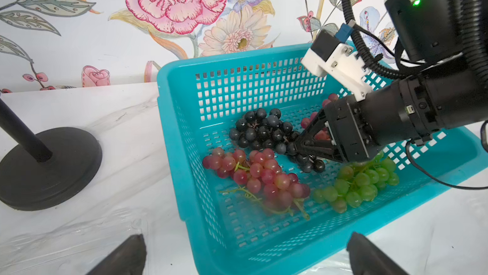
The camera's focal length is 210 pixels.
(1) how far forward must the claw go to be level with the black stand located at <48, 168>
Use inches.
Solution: About 5.8in
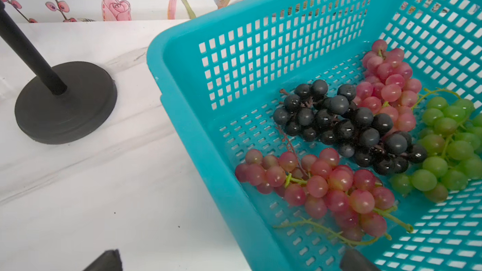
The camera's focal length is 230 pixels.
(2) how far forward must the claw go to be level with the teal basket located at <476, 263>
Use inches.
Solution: About 0.9in
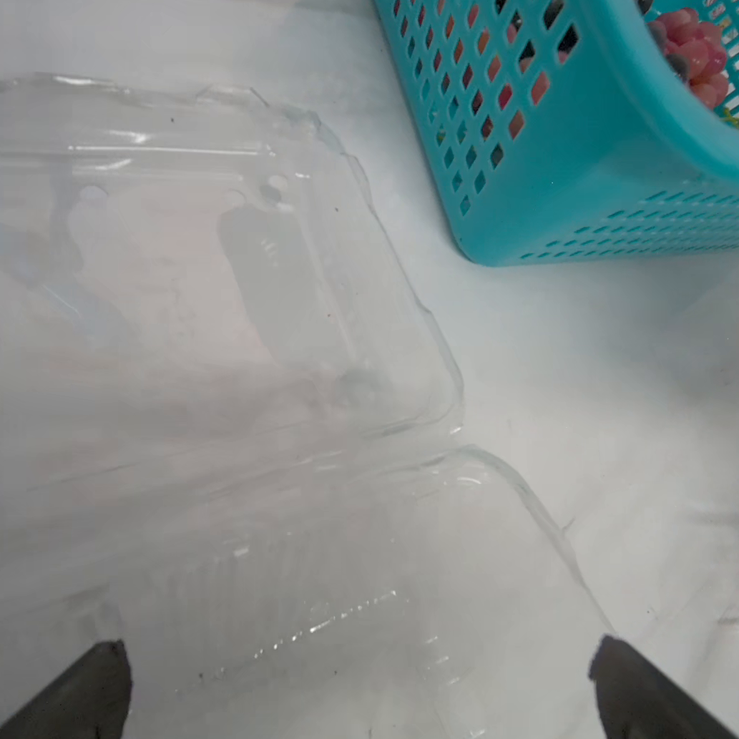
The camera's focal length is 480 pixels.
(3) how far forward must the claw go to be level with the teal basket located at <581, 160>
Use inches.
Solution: About 3.5in
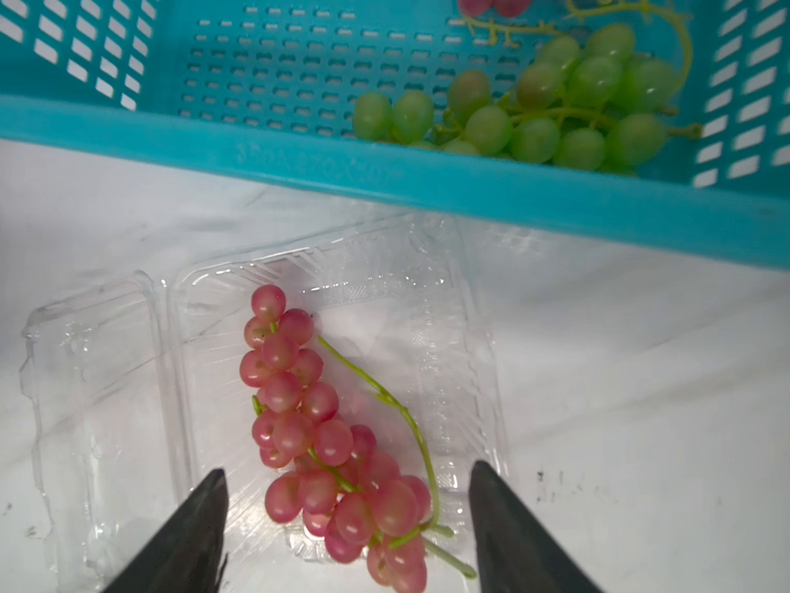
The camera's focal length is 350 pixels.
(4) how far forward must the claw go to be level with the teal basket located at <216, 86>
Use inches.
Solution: About 7.2in
